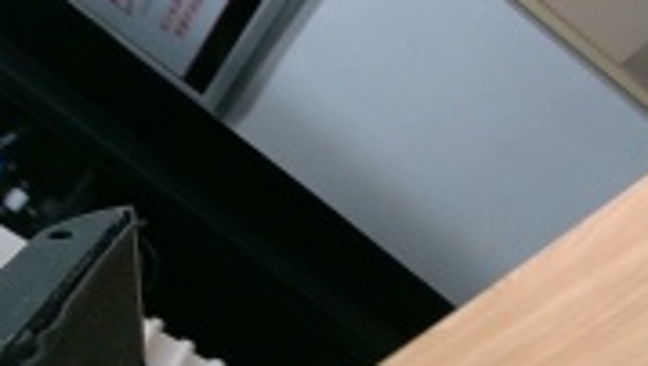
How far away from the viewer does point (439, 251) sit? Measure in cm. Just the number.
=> 203.0
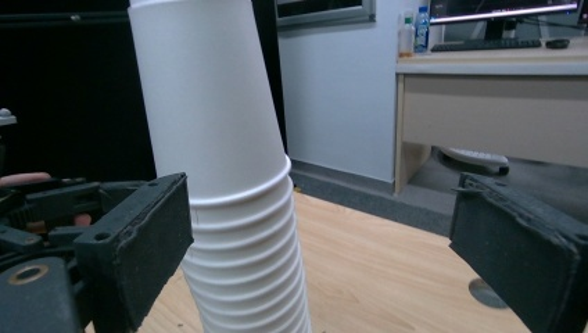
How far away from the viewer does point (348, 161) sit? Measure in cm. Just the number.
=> 182.6
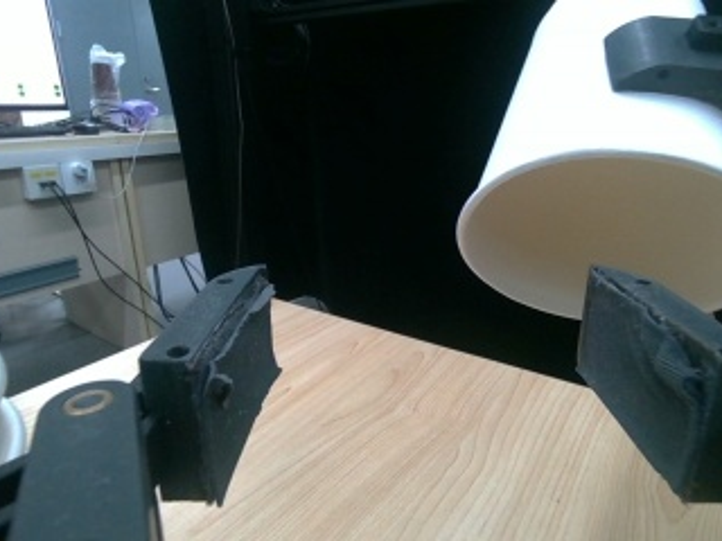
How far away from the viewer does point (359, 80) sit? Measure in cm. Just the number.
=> 126.7
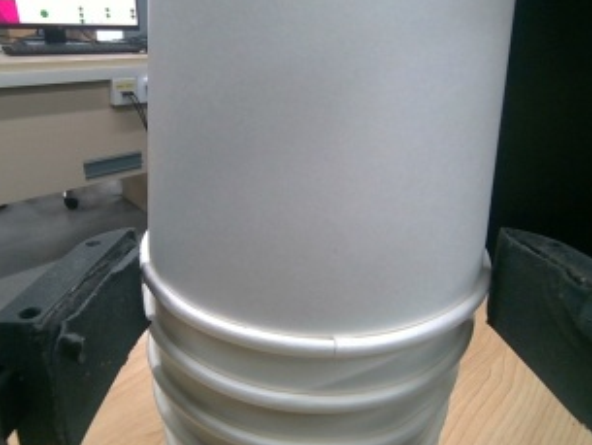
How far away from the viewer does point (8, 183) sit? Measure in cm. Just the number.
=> 124.0
